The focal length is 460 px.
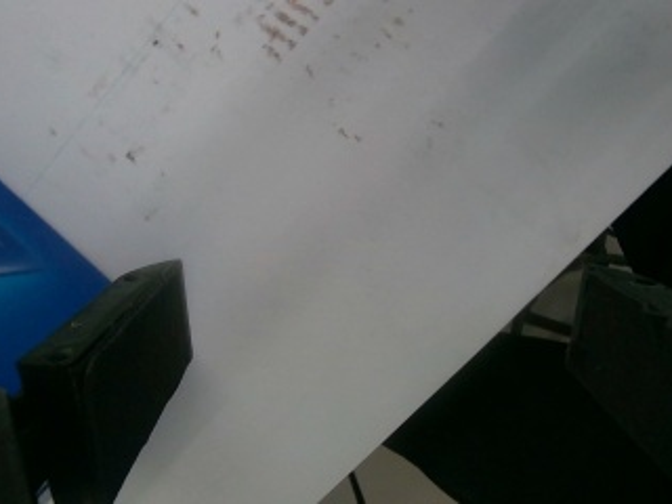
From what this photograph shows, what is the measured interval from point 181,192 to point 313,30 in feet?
0.449

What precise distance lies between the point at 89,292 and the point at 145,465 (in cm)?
13.9

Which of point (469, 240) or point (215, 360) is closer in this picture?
point (469, 240)

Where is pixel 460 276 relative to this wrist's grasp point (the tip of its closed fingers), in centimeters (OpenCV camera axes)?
(7.3, 0.8, 18.6)

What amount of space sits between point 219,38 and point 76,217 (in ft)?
0.513

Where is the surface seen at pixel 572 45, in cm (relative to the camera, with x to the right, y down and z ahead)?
(14.6, -12.7, 28.0)

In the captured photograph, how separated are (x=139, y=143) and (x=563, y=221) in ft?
0.930

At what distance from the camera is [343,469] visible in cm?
31.9

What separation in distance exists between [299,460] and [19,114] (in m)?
0.310

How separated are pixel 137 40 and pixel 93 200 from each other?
111 millimetres

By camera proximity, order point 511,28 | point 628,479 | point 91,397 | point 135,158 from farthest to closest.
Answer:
point 628,479 > point 135,158 > point 511,28 > point 91,397

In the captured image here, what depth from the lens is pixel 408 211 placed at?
29.8cm

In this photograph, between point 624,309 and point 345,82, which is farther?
point 345,82

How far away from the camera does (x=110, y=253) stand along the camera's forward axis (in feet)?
1.034

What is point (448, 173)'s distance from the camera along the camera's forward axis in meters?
0.293

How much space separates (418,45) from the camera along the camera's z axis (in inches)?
11.30

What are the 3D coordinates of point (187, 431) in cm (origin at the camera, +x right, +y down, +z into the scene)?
(-10.6, 12.9, 32.5)

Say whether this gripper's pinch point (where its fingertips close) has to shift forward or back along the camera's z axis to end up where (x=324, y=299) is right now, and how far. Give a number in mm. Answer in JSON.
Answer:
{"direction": "forward", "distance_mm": 194}

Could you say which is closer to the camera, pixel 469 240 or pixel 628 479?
pixel 469 240

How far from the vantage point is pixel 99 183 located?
0.311 m

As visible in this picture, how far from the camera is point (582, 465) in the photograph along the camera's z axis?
35.3 centimetres

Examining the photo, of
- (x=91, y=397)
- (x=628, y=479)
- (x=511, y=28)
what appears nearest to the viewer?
(x=91, y=397)

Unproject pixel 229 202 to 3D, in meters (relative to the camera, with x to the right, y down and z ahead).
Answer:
(-0.071, -0.033, 0.306)

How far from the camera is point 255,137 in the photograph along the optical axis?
0.985ft

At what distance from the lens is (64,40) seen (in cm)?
30.4

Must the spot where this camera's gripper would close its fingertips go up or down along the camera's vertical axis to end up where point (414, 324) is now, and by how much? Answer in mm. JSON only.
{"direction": "down", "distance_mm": 41}

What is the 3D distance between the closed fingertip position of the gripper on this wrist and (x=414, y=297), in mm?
196
